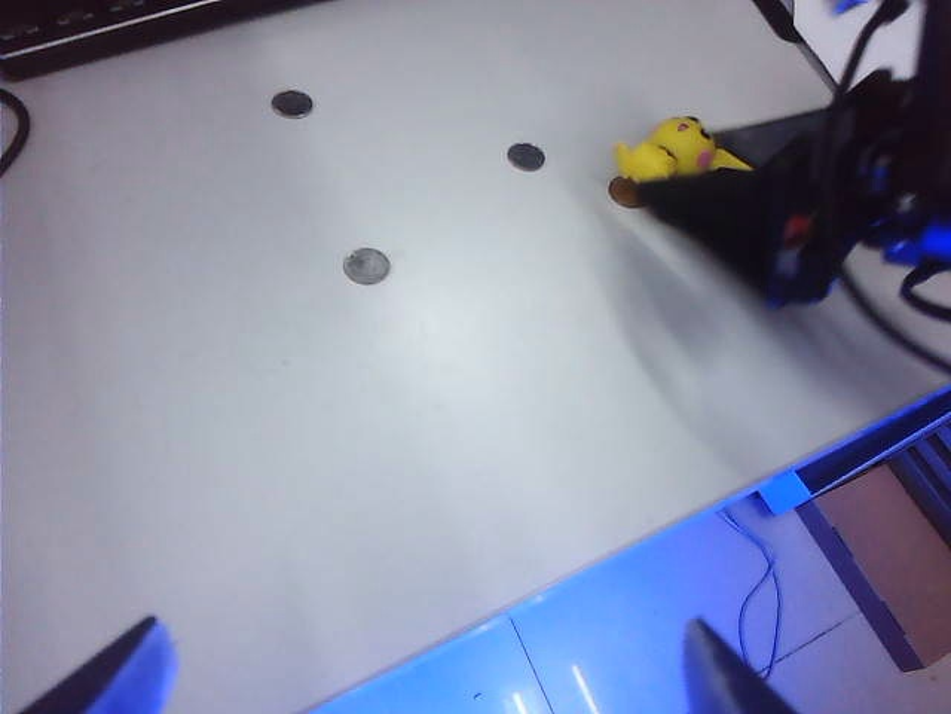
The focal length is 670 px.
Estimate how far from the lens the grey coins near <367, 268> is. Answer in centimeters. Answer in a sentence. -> In this image, the depth of the grey coins near <367, 268> is roughly 28.2 cm.
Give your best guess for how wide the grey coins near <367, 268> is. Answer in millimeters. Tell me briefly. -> The grey coins near <367, 268> is approximately 20 mm in width.
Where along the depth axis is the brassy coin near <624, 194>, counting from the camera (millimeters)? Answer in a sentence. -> The distance between the lens and the brassy coin near <624, 194> is 327 mm.
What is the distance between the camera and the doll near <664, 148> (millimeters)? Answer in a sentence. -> The doll near <664, 148> has a depth from the camera of 318 mm.
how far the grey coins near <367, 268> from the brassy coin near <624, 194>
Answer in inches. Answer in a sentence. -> The 3D distance between the grey coins near <367, 268> and the brassy coin near <624, 194> comes to 5.2 in.
